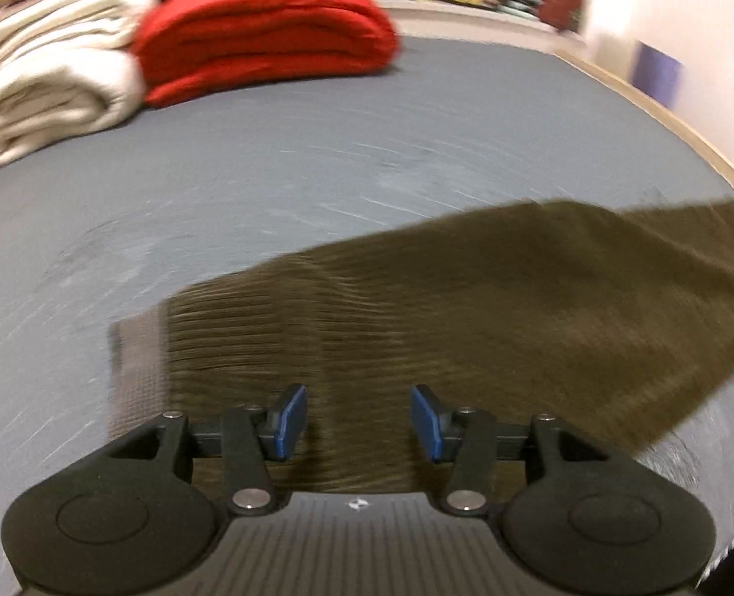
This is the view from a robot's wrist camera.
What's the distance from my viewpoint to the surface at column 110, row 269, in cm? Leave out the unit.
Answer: 30.7
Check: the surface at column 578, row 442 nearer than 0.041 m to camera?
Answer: Nope.
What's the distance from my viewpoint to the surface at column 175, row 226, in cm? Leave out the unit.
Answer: 34.8
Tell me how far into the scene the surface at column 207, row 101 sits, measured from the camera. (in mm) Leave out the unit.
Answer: 620
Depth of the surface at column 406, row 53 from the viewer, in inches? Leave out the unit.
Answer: 34.0
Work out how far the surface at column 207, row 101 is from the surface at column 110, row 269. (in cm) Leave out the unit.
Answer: 49.4
